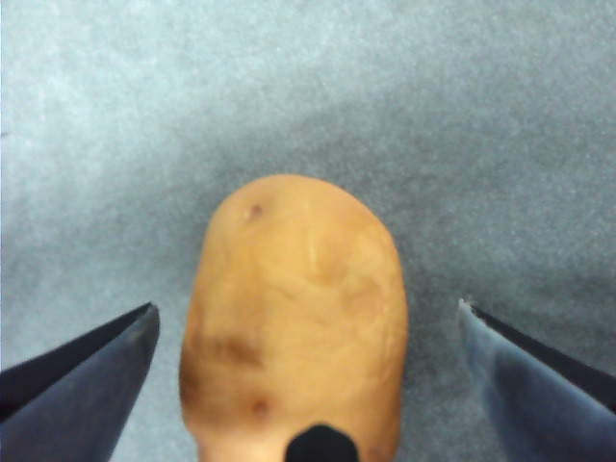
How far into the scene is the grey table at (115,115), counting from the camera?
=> The depth of the grey table at (115,115) is 169 millimetres.
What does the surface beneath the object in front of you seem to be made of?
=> It looks like a matte, finely speckled material, perhaps fabric or a laminate, but I can't tell for certain.
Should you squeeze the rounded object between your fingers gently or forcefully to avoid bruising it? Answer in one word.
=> Gently
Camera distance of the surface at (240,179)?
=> From where the picture was taken, the surface at (240,179) is about 158 millimetres away.
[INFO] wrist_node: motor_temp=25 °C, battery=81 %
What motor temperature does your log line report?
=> The log line reports a motor temperature of 25 °C.
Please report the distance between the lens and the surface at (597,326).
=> The camera sees the surface at (597,326) at a depth of 134 millimetres.
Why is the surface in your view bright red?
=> The surface isn't bright red; it's a bluish grey.
